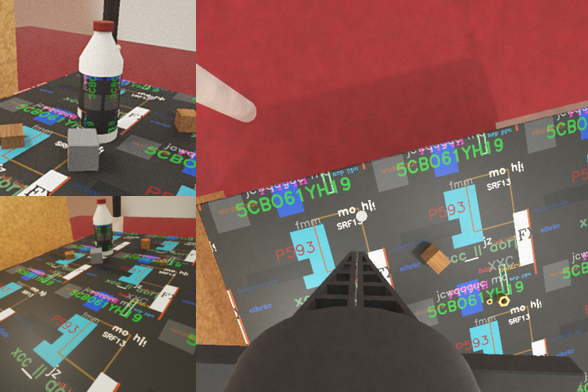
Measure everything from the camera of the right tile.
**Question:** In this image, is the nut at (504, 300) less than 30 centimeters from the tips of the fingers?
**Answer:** No

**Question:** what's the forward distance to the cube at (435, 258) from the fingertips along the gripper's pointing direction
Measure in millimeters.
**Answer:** 224 millimeters

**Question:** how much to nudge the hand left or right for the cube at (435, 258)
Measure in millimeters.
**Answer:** Right: 126 millimeters

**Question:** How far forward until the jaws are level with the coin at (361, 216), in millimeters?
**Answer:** 250 millimeters

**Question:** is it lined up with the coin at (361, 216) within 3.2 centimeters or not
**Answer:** No

